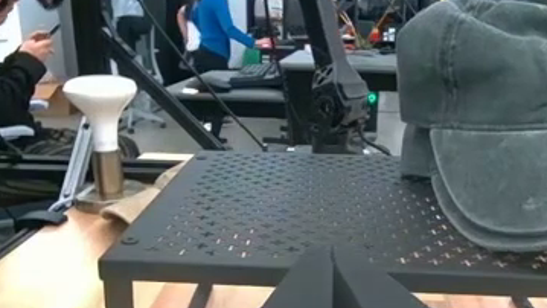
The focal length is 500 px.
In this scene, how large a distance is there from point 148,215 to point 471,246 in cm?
18.5

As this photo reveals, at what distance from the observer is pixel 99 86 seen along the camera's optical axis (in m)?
0.65

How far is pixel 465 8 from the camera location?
1.109 ft

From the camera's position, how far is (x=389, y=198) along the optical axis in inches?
12.89

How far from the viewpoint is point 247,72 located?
1488mm

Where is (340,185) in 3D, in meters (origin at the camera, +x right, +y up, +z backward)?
(0.049, -0.023, -0.356)

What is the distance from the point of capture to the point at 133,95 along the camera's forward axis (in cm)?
65.7

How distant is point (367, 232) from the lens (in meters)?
0.28

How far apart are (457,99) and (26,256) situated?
477mm

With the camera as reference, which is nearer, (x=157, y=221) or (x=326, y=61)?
(x=157, y=221)

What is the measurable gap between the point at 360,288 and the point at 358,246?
0.597 feet

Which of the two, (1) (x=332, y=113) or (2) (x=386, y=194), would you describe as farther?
(1) (x=332, y=113)

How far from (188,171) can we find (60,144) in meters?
0.60

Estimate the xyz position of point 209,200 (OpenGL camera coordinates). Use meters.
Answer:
(-0.042, -0.031, -0.324)

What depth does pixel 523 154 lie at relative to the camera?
0.27 m

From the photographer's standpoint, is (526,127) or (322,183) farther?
(322,183)

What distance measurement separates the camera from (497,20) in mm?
323

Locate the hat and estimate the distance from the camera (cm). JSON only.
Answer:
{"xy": [546, 118], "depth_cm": 27.8}
